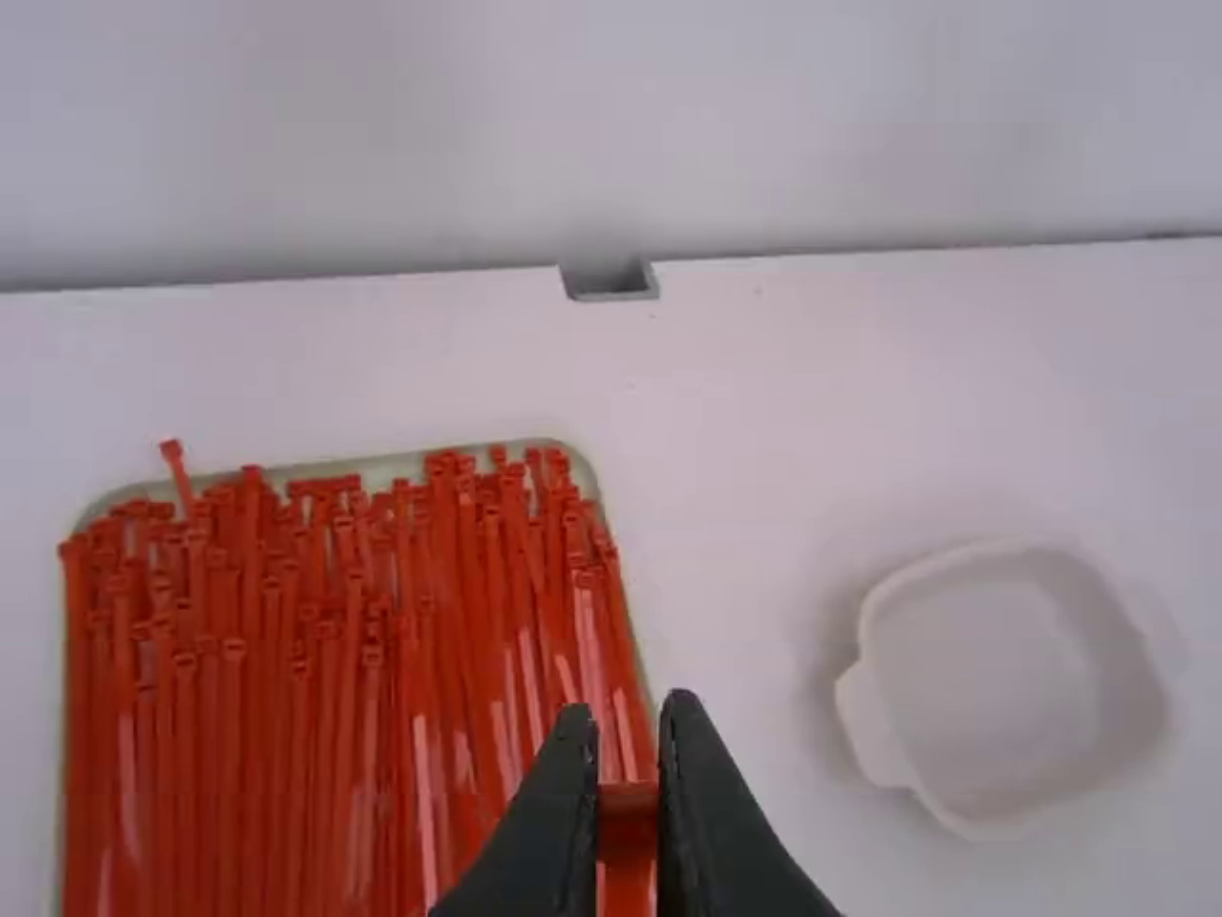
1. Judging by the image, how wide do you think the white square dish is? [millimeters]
approx. 146 mm
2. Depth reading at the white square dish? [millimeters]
approx. 387 mm
